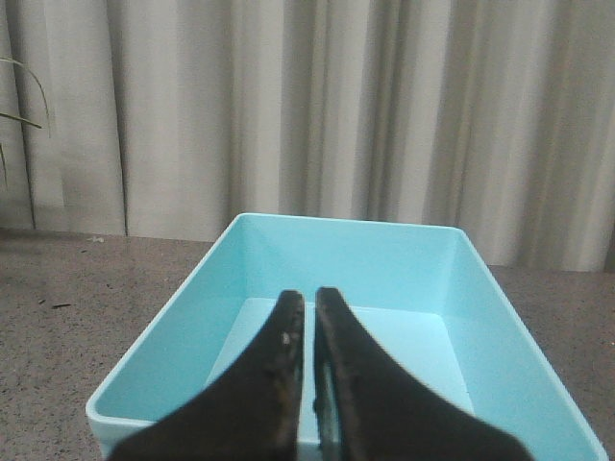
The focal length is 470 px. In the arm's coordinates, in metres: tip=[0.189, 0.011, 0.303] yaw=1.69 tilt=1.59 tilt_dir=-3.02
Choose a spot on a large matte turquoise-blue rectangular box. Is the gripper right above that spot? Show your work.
Large matte turquoise-blue rectangular box: at (417, 283)
Going straight down, the gripper lands: below the picture
Gap right in the picture ≈ 0.143 m
Gap up in the picture ≈ 0.365 m
Picture right, in the arm's axes = (cos(yaw), sin(yaw)) = (cos(1.69), sin(1.69)) = (-0.119, 0.993)
Picture up, in the arm's axes = (-sin(yaw), cos(yaw)) = (-0.993, -0.119)
Move = gap right × picture right + gap up × picture up = 0.143 × (-0.119, 0.993) + 0.365 × (-0.993, -0.119) = (-0.379, 0.099) m
Goal = tip + move = (0.189, 0.011) + (-0.379, 0.099) = (-0.190, 0.110) m
Distance to move = √((-0.379)² + 0.099²) = 0.392 m
Lined up (within 0.02 m)? 0.392 ≥ 0.02, so no
